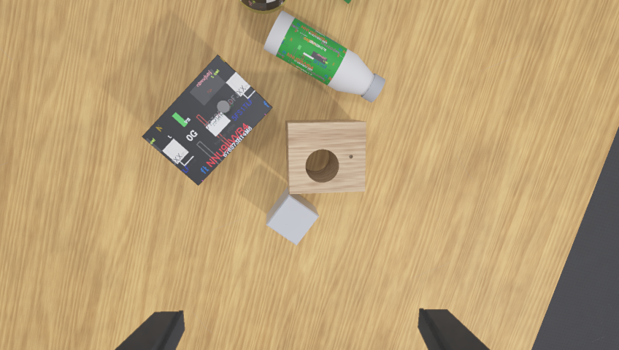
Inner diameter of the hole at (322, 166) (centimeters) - 4 centimetres
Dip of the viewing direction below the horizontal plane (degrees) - 78°
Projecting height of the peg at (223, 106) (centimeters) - 1 centimetre
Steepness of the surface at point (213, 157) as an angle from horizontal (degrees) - 0°
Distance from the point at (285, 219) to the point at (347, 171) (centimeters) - 9 centimetres
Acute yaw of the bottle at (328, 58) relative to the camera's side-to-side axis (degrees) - 28°
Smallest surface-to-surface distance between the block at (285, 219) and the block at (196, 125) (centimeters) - 8 centimetres
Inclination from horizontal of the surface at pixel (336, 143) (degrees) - 0°
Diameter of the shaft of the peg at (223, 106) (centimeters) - 1 centimetre
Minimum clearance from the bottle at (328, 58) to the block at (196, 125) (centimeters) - 4 centimetres
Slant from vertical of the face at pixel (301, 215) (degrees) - 90°
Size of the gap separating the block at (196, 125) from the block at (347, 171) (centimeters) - 2 centimetres
